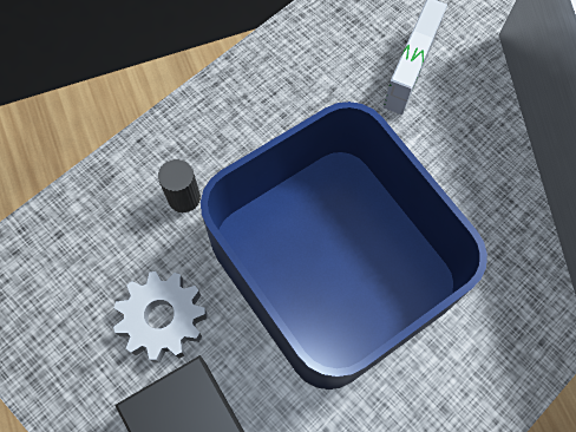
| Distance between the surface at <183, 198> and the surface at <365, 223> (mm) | 97 |
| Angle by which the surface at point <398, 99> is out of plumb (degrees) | 0 |
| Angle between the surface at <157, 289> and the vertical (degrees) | 90 |
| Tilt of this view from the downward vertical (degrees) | 22 |
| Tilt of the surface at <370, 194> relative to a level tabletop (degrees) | 0 |
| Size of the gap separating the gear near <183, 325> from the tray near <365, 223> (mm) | 17 |
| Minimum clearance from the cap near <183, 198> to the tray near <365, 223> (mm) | 14 |
